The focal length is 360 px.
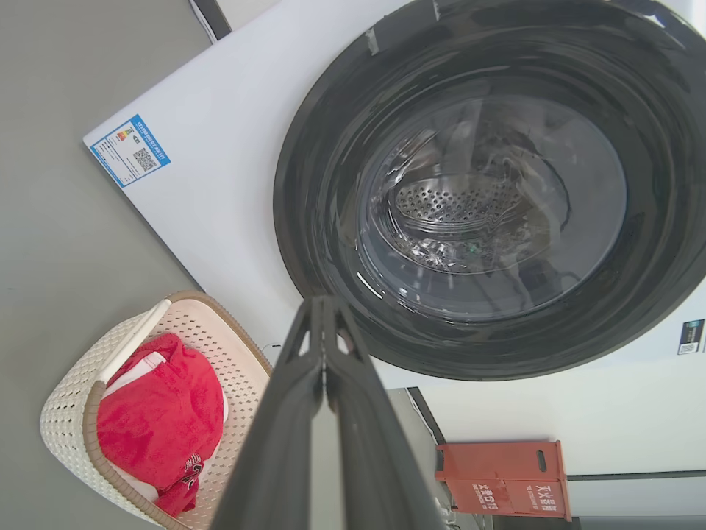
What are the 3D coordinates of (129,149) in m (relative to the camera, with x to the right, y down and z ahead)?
(-0.303, -0.156, 0.454)

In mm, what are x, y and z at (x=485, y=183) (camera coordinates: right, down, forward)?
(157, -98, 436)

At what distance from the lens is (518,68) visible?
1.076 ft

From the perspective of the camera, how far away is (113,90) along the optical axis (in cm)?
53.2

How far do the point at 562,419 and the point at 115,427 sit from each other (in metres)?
1.400

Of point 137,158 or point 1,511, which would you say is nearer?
point 1,511

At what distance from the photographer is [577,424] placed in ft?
4.251

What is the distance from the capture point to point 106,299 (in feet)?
1.518

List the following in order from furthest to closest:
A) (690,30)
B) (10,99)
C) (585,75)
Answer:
(10,99) → (585,75) → (690,30)

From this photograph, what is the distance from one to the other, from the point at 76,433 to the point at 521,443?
1561mm

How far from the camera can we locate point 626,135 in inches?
13.52

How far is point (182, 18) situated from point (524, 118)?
0.719 m

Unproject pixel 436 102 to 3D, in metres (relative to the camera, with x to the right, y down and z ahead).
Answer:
(0.085, -0.168, 0.368)

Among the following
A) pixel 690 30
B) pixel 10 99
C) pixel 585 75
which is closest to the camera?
pixel 690 30

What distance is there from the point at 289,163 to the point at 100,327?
332 millimetres

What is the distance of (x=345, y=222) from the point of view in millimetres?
461

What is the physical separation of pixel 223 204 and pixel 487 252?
1.208 feet

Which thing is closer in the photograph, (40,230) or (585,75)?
(585,75)

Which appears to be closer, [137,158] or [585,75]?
[585,75]

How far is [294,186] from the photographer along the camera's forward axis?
425 millimetres

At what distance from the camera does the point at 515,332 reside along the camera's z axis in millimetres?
507

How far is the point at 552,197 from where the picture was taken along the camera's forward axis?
42.6cm

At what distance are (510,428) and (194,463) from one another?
1262 mm
